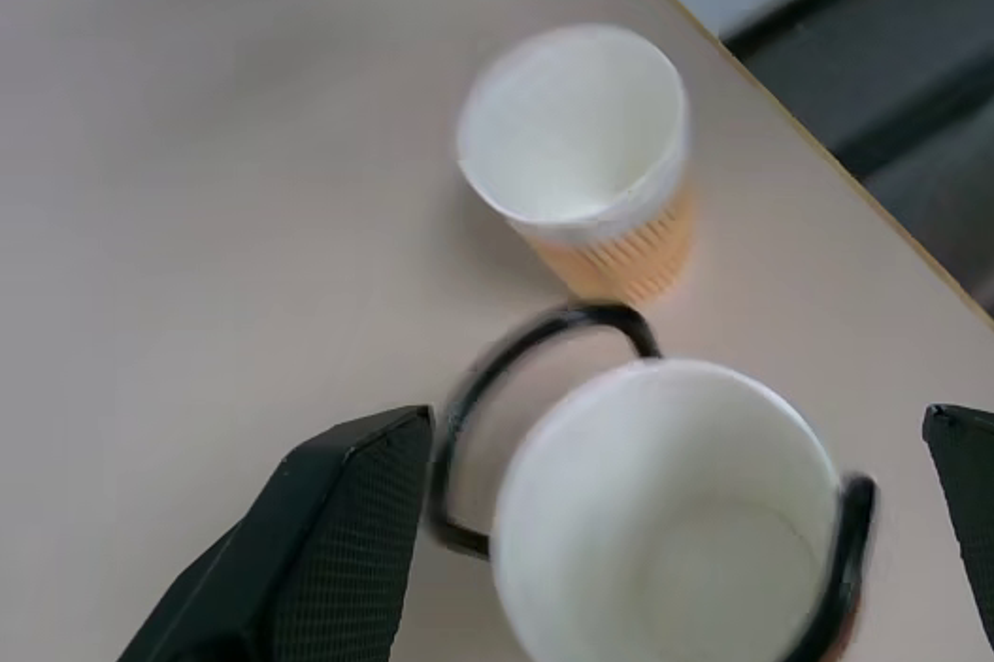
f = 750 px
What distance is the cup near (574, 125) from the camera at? about 0.258 m
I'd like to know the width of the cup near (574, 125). about 0.092 m
